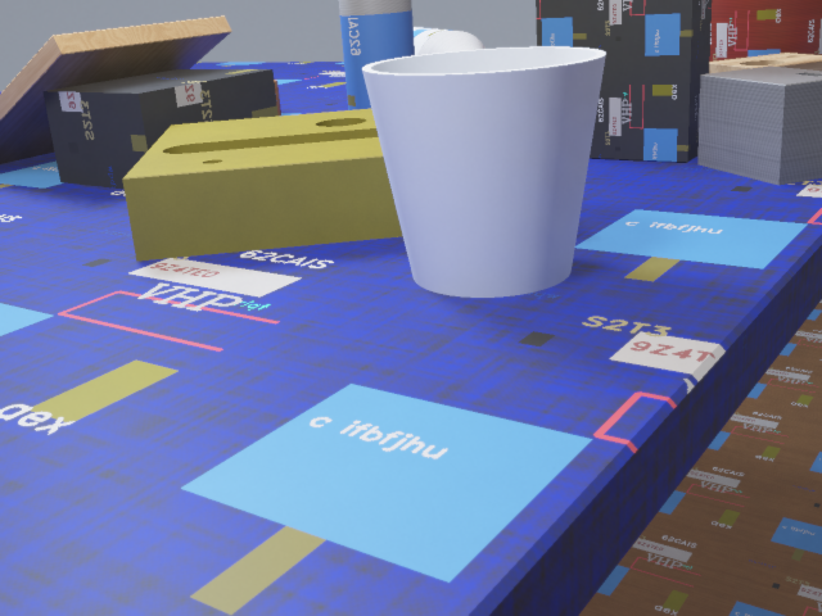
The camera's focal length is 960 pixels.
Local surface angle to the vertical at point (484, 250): 9 deg
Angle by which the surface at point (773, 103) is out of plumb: 0 deg
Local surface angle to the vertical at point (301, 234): 0 deg
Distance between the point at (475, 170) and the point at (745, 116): 22.6 cm
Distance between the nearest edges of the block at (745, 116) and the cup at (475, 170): 14.4 cm
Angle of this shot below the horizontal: 20 deg
